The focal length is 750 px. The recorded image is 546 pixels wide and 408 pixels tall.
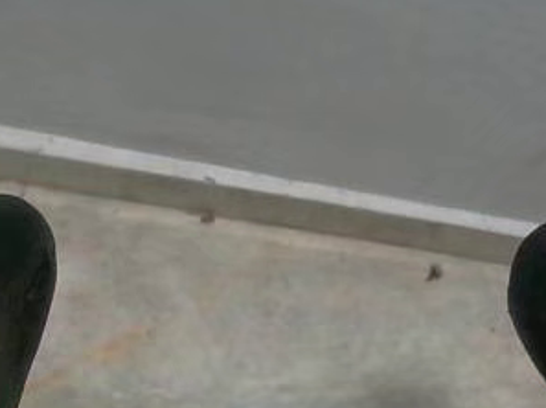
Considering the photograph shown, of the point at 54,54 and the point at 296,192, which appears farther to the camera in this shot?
the point at 296,192

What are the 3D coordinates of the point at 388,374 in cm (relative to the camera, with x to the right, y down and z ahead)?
(10.9, 16.2, 72.0)

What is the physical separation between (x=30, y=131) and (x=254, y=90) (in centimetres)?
21.7

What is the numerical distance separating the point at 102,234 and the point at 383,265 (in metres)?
0.276

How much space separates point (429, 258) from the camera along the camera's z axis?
762 mm

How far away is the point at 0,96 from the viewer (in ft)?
1.846

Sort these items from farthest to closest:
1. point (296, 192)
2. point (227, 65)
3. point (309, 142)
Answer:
point (296, 192)
point (309, 142)
point (227, 65)

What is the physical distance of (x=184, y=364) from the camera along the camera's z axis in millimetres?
680

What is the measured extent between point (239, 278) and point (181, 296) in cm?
5.9

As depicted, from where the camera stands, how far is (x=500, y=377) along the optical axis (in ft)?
2.439

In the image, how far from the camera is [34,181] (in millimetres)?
681

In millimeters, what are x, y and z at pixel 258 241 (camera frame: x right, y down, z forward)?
(-15, 37, 727)

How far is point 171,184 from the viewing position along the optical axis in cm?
66.2

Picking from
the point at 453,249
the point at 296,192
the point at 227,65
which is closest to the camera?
the point at 227,65

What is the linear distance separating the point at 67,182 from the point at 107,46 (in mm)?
231

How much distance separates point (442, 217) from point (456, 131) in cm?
16.2

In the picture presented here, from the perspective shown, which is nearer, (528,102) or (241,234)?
(528,102)

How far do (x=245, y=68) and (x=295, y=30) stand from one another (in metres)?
0.057

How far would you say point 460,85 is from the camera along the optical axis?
482mm

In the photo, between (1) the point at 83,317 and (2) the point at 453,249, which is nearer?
(1) the point at 83,317

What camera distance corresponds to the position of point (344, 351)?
71.6 centimetres

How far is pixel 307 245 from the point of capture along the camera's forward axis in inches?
29.03

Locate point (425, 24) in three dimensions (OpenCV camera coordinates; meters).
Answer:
(0.087, -0.102, 0.426)
